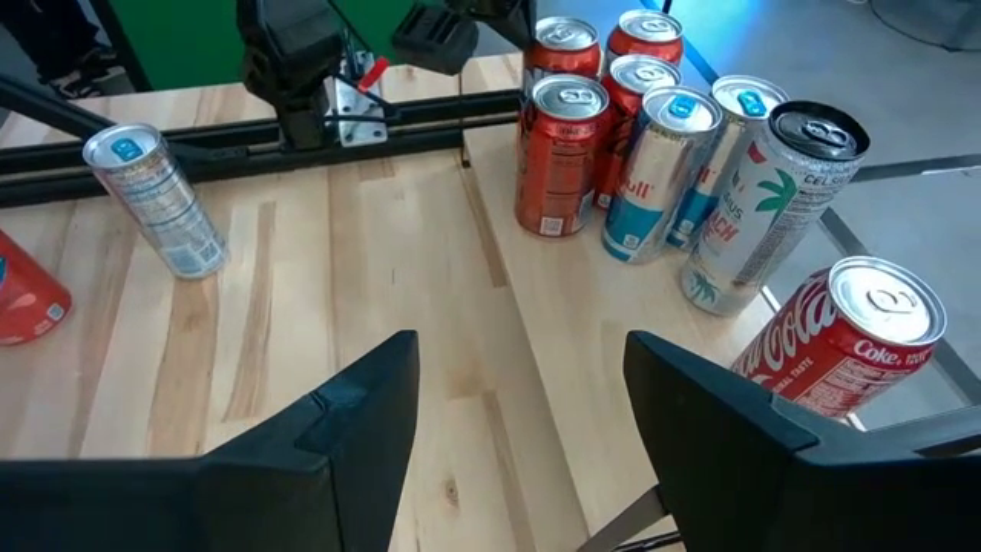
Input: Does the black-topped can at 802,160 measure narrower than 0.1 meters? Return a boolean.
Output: true
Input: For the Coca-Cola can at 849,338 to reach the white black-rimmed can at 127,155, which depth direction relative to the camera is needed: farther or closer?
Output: farther
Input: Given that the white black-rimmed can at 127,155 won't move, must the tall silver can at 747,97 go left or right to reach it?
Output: left
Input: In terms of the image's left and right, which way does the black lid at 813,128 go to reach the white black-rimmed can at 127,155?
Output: left
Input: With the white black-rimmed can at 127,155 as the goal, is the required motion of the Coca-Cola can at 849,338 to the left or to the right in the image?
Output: left
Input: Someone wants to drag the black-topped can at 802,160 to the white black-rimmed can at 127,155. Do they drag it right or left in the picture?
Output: left
